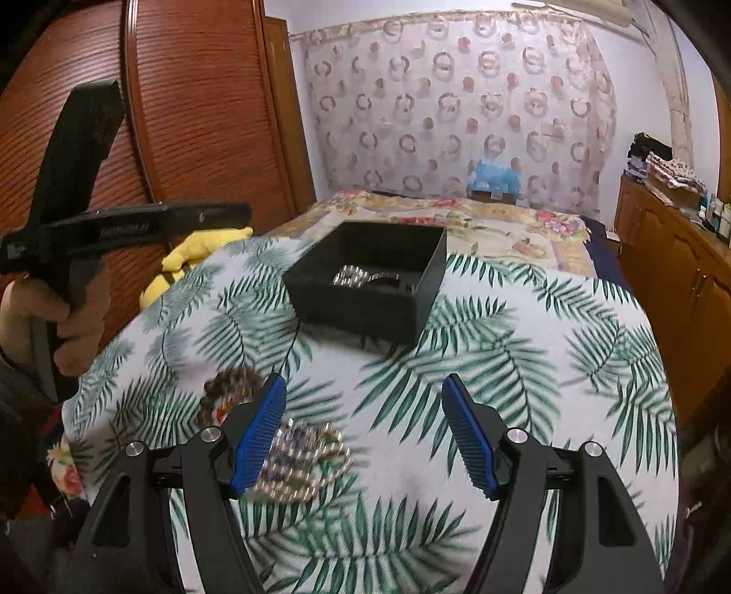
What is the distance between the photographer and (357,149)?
1.98m

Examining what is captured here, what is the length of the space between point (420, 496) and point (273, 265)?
0.35 m

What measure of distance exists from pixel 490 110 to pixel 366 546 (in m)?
2.14

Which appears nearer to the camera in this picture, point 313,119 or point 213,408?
point 213,408

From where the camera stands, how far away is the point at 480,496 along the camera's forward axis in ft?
0.43

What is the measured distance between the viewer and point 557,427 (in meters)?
0.15

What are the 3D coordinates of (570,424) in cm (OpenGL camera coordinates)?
(15.0, -8.4, -15.1)

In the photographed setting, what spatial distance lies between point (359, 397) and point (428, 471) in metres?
0.08

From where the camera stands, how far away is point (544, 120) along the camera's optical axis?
1.26 meters

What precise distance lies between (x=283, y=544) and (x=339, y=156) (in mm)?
2408

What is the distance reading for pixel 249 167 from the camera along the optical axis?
1084 mm

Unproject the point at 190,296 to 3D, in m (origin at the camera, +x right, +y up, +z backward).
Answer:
(-0.264, 0.019, -0.370)

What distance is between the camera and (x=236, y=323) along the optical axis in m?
0.30

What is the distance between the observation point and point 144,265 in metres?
0.77

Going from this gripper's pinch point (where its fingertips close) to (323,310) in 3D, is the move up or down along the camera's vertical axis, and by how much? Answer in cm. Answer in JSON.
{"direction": "up", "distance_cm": 3.5}

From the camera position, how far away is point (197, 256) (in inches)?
26.45

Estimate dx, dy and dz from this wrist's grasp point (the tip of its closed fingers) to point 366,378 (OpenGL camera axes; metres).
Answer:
(0.001, -0.019, -0.091)

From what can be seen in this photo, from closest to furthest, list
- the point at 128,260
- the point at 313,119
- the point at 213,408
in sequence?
the point at 213,408, the point at 128,260, the point at 313,119

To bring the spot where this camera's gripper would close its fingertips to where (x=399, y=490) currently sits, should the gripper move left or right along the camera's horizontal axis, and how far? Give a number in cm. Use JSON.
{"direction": "right", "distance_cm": 2.0}

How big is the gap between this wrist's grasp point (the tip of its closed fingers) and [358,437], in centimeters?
7.4

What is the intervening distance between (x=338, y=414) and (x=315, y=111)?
2.42 metres

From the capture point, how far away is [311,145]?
2100mm

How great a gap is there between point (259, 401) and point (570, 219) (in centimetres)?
146.5

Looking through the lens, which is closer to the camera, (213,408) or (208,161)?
(213,408)

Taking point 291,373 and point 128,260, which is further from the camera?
point 128,260

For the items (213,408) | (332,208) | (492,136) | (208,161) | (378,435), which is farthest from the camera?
(492,136)

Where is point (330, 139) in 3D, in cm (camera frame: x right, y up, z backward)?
(-27.4, 139.1, -200.4)
